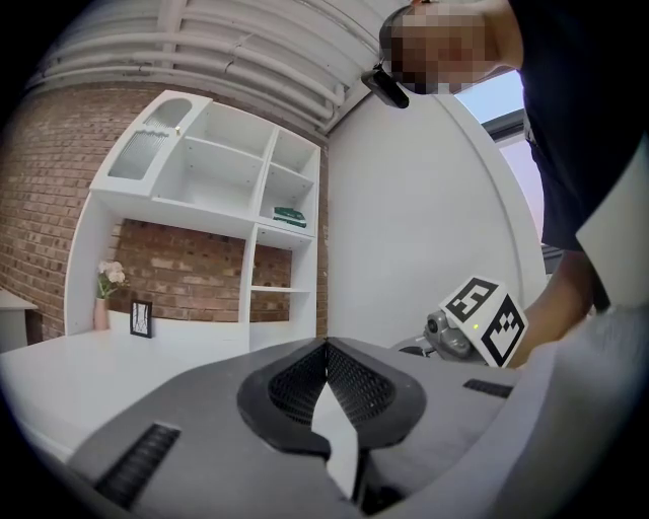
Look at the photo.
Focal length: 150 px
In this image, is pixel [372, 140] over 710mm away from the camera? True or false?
true

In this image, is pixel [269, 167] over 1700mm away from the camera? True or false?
false

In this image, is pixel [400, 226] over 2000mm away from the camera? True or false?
false

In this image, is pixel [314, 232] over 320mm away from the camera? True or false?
true

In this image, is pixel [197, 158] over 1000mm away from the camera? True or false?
false

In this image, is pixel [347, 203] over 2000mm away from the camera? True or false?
false

